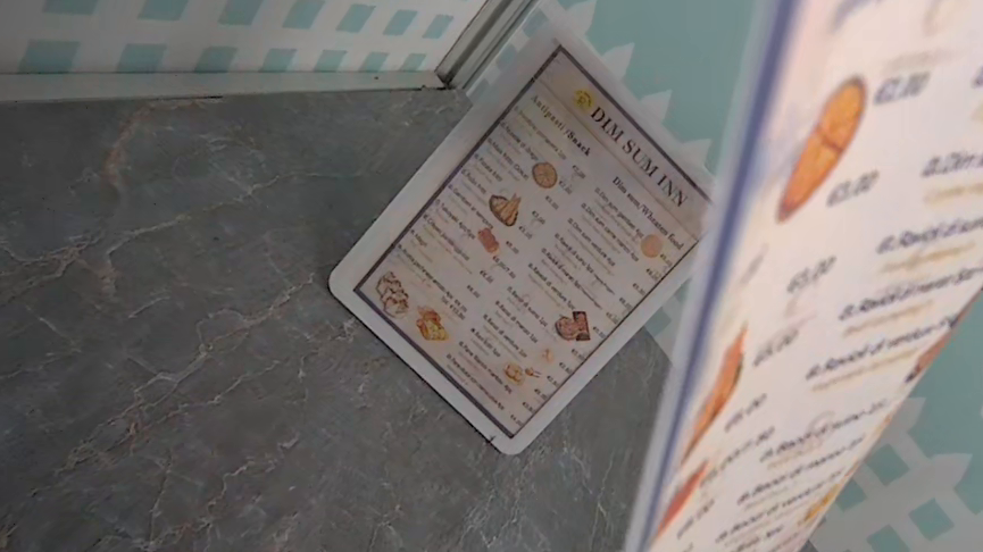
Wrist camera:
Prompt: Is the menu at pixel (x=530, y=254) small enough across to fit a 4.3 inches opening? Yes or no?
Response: No.

